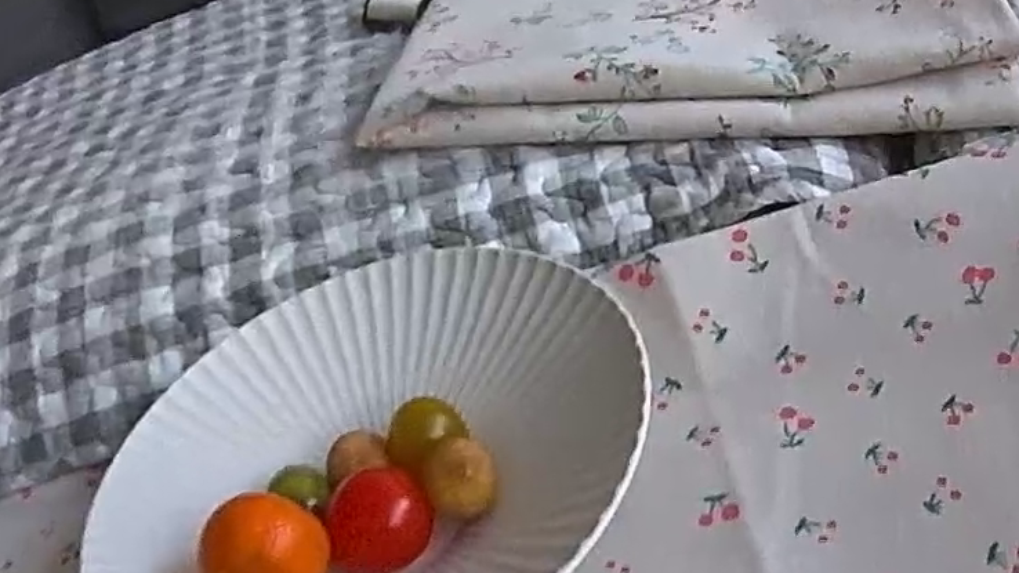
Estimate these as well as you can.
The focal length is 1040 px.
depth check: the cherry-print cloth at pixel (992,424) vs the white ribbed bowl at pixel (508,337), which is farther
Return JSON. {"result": "white ribbed bowl"}
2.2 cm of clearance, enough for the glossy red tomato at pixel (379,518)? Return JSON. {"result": false}
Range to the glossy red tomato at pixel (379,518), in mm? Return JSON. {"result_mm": 343}
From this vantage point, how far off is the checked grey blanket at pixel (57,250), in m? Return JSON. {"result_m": 0.528}
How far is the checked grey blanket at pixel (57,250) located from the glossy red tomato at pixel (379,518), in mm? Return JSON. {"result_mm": 278}
